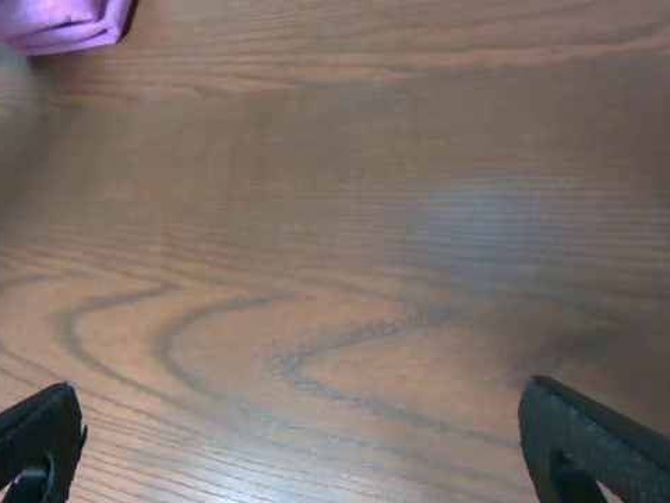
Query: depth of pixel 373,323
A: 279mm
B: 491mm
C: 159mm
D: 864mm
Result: A: 279mm
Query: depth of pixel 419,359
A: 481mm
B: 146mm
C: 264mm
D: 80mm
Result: C: 264mm
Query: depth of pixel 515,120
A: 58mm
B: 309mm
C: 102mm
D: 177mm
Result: B: 309mm
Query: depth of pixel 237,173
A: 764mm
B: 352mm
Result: B: 352mm
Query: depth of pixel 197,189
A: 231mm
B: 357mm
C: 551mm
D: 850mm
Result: B: 357mm
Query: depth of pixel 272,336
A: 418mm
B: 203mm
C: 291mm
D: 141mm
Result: C: 291mm
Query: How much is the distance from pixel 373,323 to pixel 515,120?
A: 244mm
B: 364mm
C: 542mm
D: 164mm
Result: D: 164mm
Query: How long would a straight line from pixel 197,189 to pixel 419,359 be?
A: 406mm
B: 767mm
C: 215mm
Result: C: 215mm
